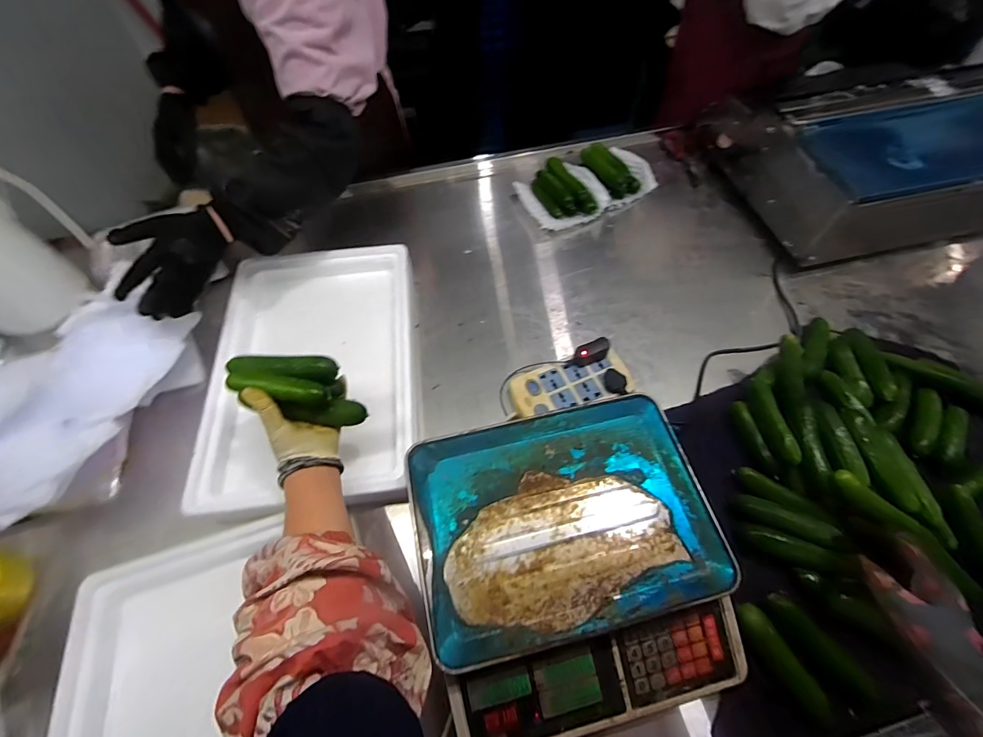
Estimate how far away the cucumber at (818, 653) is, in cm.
48.6
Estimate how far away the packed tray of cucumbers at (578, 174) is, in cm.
85.6
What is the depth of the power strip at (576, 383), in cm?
65.7
